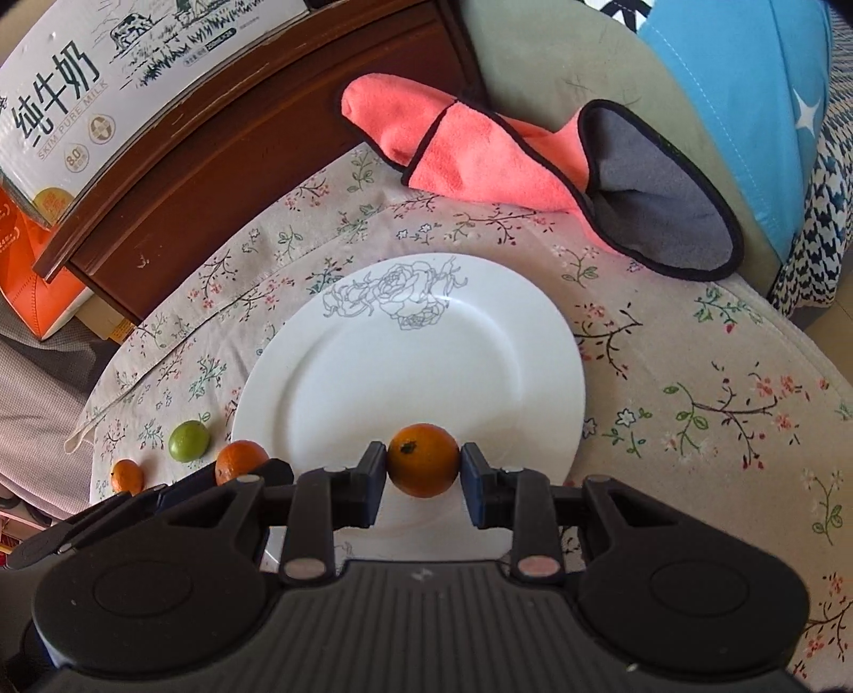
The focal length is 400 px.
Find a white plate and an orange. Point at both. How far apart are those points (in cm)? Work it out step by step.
White plate: pixel (454, 343), depth ~ 22.9 cm
Orange: pixel (421, 462), depth ~ 12.9 cm
Difference in the image plane ~ 4.8 cm
Depth difference = 22.9 - 12.9 = 10.0 cm
Total distance = sqrt(difference in the image plane**2 + depth difference**2) = sqrt(4.8**2 + 10.0**2) = 11.1 cm
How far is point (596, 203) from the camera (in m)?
0.236
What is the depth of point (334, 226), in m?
0.343
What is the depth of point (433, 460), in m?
0.130
